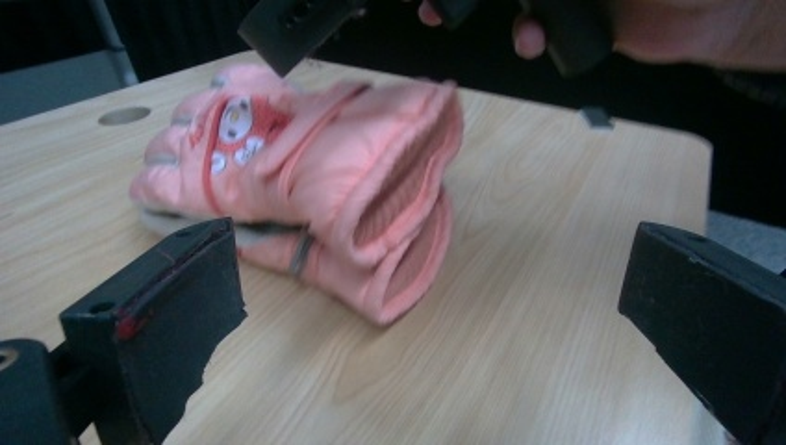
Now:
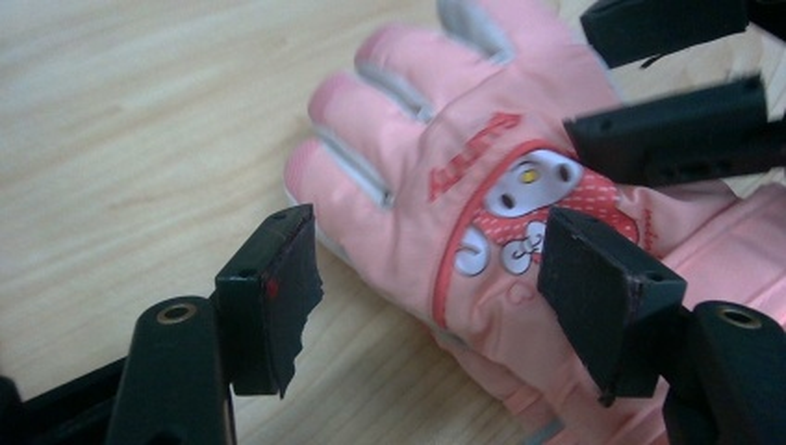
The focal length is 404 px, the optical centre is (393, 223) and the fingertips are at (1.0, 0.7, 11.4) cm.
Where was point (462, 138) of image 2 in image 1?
[200, 116]
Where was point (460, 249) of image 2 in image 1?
[212, 163]
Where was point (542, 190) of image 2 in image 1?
[244, 121]
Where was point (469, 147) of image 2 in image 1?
[204, 117]
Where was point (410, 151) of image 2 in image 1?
[183, 137]
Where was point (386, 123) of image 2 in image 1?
[177, 132]
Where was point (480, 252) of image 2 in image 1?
[222, 161]
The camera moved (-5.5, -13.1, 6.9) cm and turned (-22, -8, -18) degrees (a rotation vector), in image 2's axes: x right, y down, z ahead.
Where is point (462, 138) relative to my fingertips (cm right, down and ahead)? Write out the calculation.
Match in image 1: (200, 116)
Lens distortion: small
With the camera's turn undone = (200, 116) rotated by (22, 8, 18) degrees = (305, -126)
Disparity in y = -126 - 138 = -264 px
Pixels from centre = -126 - 223 = -349 px
Depth = (focal length * move down - pixels from centre * move ahead) / disparity = (404 * (-13.1) - (-349) * 6.9) / (-264) = (-5292.4 - (-2408.1)) / (-264) = -2884.3 / (-264) = 10.9 cm
Right of the camera = (x - centre x) * depth / focal length = (462 - 393) * 10.9 / 404 = 1.9 cm
Down from the camera = (y - centre y) * depth / focal length = (138 - 223) * 10.9 / 404 = -2.3 cm
Offset = (right, down, depth) - fingertips = (1.9, -2.3, 10.9) - (1.0, 0.7, 11.4) = (0.9, -3.0, -0.5) cm
Between the fingers? no
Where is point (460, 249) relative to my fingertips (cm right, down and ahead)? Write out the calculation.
Match in image 1: (212, 163)
Lens distortion: small
With the camera's turn undone = (212, 163) rotated by (22, 8, 18) degrees = (308, -58)
Disparity in y = -58 - 249 = -307 px
Pixels from centre = -58 - 223 = -281 px
Depth = (focal length * move down - pixels from centre * move ahead) / disparity = (404 * (-13.1) - (-281) * 6.9) / (-307) = (-5292.4 - (-1938.9)) / (-307) = -3353.5 / (-307) = 10.9 cm
Right of the camera = (x - centre x) * depth / focal length = (460 - 393) * 10.9 / 404 = 1.8 cm
Down from the camera = (y - centre y) * depth / focal length = (249 - 223) * 10.9 / 404 = 0.7 cm
Offset = (right, down, depth) - fingertips = (1.8, 0.7, 10.9) - (1.0, 0.7, 11.4) = (0.8, 0.0, -0.5) cm
Between the fingers? yes
